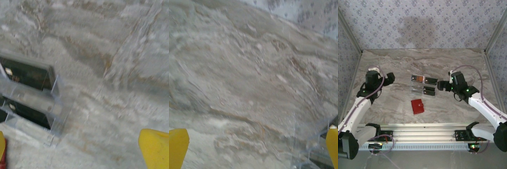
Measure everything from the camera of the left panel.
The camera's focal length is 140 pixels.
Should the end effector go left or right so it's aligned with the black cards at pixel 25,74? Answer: left
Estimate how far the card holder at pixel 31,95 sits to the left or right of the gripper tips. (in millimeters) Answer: 81 millimeters left
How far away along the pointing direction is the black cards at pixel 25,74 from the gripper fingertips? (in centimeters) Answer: 10.2 centimeters
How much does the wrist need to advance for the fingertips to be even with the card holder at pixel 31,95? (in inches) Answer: 7.1 inches
